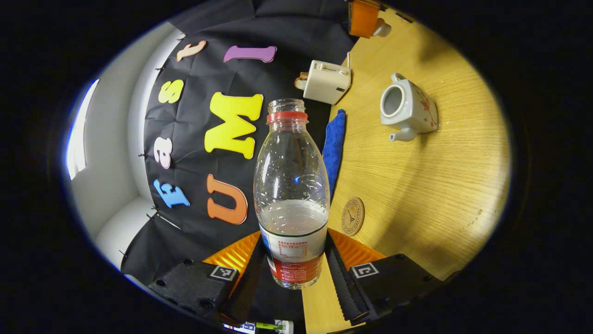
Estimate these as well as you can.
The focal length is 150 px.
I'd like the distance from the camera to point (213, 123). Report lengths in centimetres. 60.2 cm
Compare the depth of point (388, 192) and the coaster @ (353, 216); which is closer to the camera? point (388, 192)
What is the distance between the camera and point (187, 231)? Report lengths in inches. 29.2 in
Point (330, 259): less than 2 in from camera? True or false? false
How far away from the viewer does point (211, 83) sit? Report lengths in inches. 21.1 in
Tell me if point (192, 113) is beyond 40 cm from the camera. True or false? true
